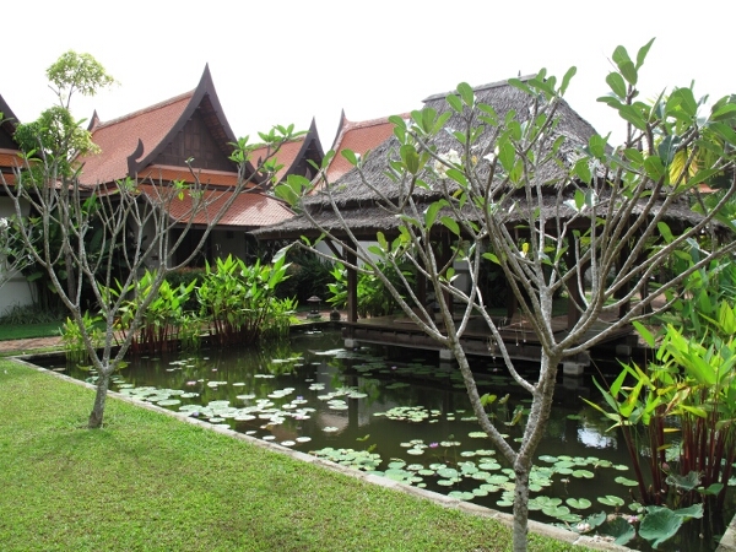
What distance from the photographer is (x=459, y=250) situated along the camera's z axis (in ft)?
9.76

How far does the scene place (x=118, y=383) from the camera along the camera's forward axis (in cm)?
727

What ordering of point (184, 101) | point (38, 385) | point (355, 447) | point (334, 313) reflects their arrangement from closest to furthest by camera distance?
point (355, 447), point (38, 385), point (334, 313), point (184, 101)

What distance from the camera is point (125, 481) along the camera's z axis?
355cm

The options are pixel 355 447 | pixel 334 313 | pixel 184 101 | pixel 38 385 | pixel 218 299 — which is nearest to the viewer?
pixel 355 447

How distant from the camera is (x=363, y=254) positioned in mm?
2635

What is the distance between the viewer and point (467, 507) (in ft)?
10.5

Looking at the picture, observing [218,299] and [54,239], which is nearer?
[218,299]

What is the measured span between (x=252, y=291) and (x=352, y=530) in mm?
7413

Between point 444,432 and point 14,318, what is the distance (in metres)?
9.86

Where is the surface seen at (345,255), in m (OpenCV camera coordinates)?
(-0.49, -0.44, 13.59)

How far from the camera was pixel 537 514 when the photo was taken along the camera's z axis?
3.60m

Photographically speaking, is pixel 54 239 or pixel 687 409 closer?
pixel 687 409

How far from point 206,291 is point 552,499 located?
284 inches

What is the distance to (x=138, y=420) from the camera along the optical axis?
4.88m

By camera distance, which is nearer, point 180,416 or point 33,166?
point 180,416

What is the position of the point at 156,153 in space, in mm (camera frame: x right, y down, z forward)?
(-4530, -2613, 13438)

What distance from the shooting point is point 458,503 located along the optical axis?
324 centimetres

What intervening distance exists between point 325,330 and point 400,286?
166 centimetres

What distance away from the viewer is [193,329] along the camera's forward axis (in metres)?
9.48

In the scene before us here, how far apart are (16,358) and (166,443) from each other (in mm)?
4901

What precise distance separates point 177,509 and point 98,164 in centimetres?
1401

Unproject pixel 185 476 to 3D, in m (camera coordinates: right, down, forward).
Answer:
(-1.05, 1.16, 3.62)
